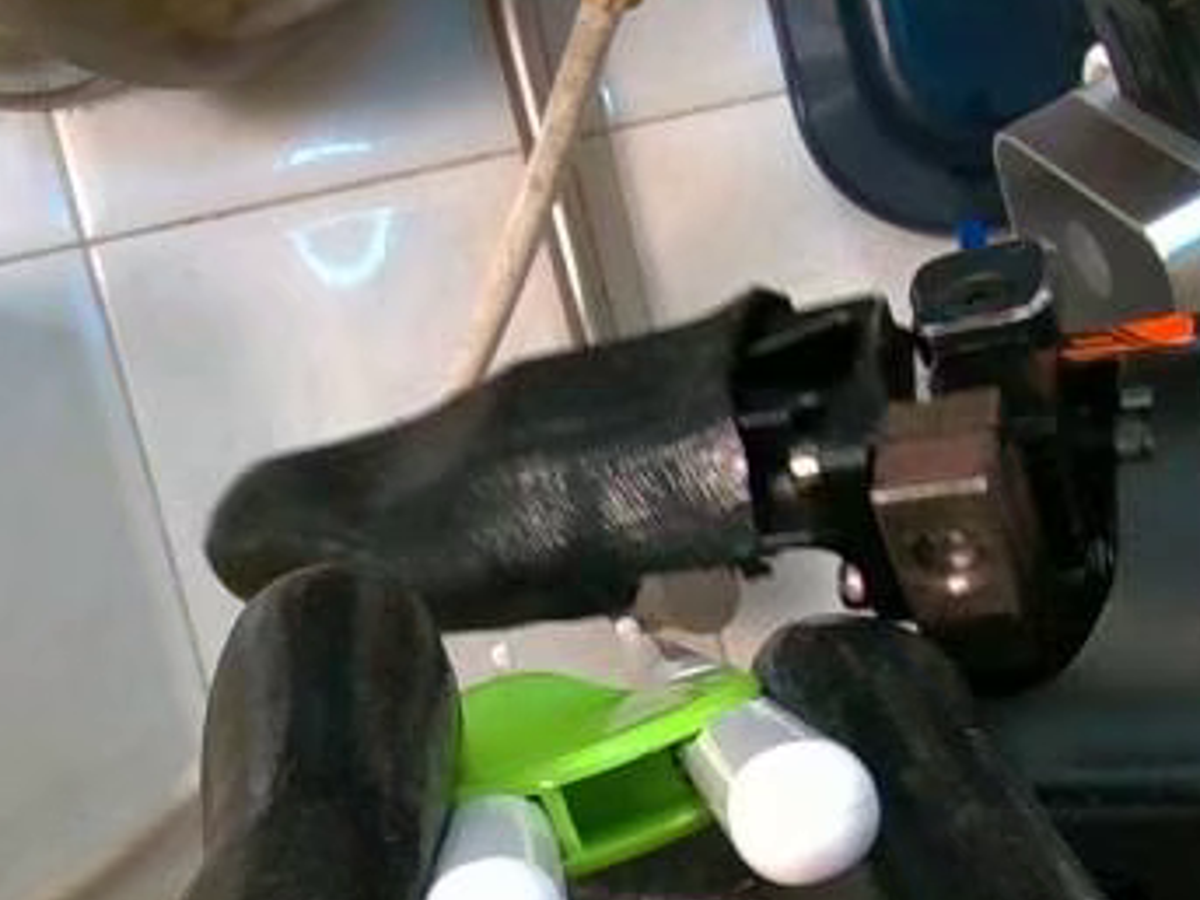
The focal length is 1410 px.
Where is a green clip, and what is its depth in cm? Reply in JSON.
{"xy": [586, 747], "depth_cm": 9.6}
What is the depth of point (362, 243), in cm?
51.7
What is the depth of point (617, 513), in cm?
13.5
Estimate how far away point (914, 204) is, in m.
0.536
